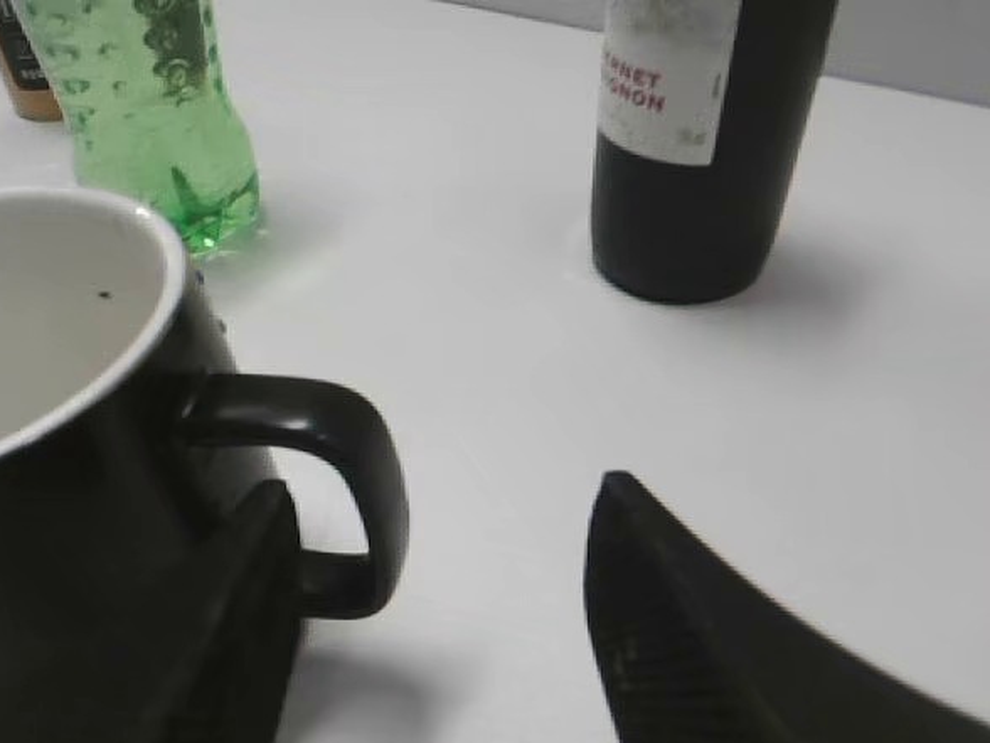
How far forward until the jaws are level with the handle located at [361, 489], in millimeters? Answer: 16 mm
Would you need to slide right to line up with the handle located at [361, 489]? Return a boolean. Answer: false
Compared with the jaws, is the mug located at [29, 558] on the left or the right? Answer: left
